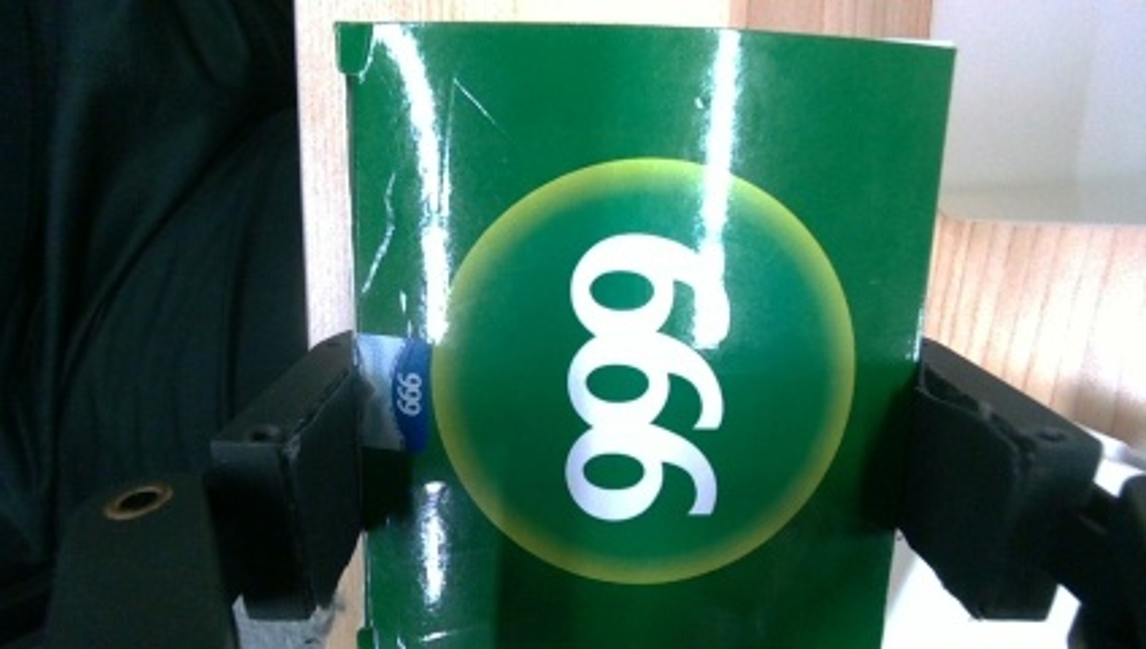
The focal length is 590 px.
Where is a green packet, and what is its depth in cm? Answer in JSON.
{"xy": [641, 190], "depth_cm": 7.0}
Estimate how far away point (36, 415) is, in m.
0.247
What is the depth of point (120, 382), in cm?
25.1
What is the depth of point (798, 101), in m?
0.068
